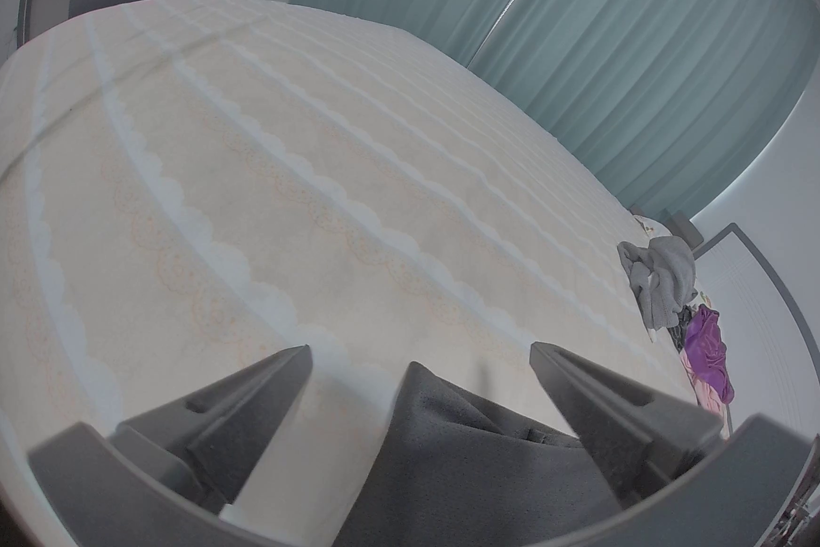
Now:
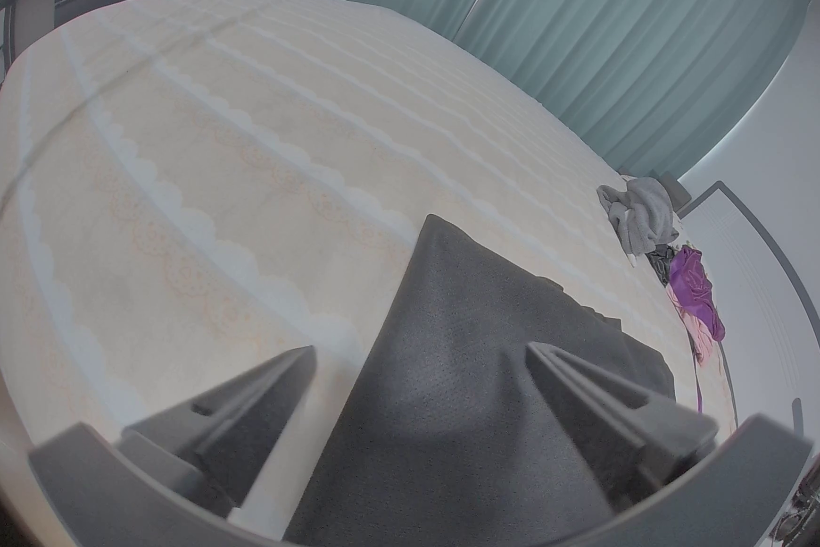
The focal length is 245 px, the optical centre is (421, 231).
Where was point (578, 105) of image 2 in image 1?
[594, 141]
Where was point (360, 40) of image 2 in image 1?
[363, 65]
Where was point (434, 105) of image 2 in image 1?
[443, 155]
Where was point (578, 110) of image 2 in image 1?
[593, 146]
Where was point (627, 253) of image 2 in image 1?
[648, 327]
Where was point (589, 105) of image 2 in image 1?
[604, 141]
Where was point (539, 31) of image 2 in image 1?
[557, 62]
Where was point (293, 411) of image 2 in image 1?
on the gripper
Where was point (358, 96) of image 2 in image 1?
[343, 146]
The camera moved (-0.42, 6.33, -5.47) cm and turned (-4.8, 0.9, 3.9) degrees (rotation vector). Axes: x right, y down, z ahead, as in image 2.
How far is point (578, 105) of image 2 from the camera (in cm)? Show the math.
Match in image 1: (594, 141)
Lens distortion: too large to triangulate
Estimated depth ≈ 119.2 cm
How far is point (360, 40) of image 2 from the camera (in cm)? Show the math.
Match in image 1: (363, 65)
Lens distortion: too large to triangulate
Estimated depth ≈ 36.0 cm
